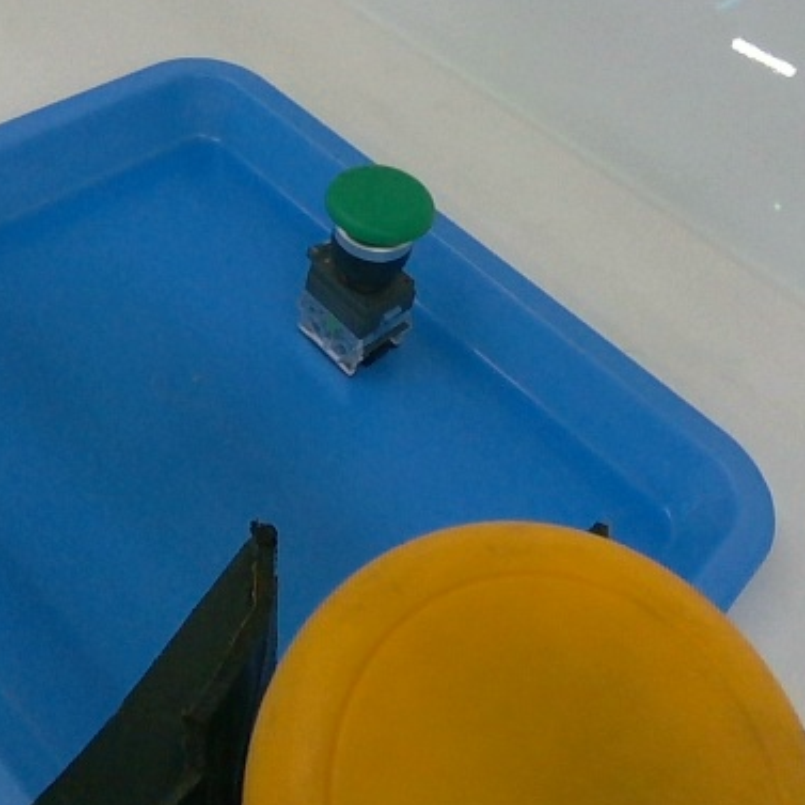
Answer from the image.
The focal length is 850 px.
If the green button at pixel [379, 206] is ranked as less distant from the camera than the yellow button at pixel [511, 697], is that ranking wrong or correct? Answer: wrong
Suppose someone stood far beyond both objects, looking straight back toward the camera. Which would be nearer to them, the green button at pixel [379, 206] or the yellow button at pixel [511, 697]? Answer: the green button
